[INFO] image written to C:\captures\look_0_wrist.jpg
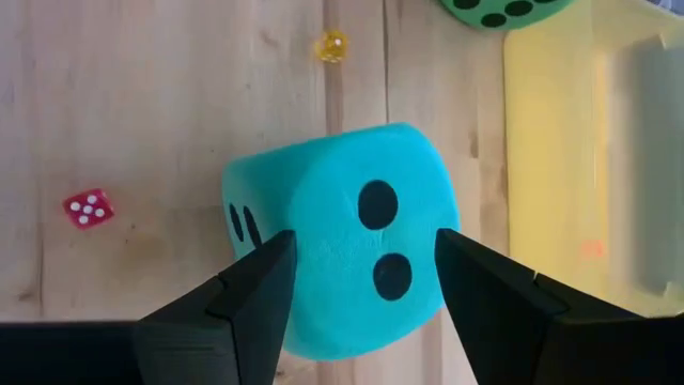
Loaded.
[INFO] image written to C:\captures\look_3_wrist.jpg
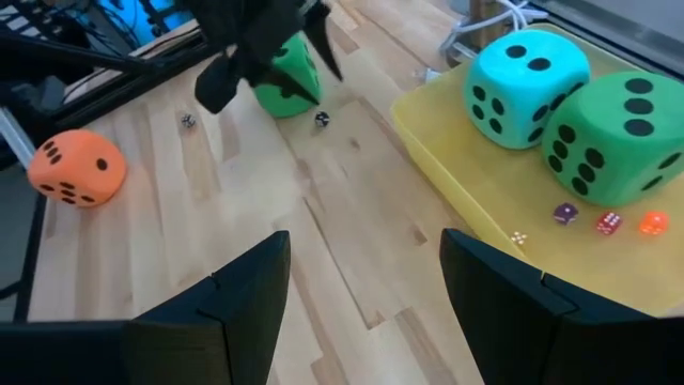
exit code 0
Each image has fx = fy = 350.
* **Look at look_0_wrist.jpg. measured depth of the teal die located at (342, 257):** 12.2 centimetres.
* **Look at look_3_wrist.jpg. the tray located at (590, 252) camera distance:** 28.5 centimetres.
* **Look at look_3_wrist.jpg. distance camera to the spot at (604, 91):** 26.8 centimetres.
